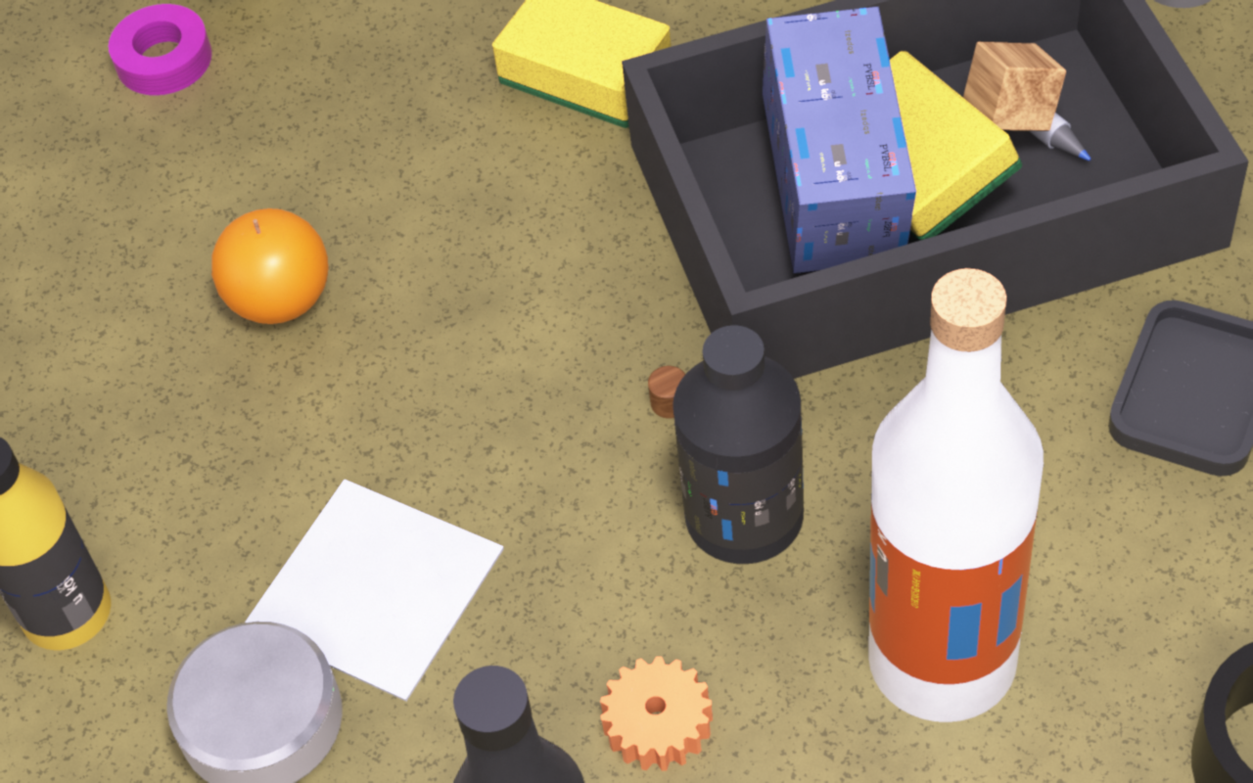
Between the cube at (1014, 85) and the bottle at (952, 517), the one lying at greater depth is the cube.
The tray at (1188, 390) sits 4 ft from the camera.
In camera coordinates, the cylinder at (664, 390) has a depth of 4 ft.
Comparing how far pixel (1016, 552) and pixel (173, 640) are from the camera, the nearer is pixel (1016, 552).
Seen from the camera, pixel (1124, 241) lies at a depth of 4 ft.
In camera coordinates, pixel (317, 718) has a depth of 4 ft.
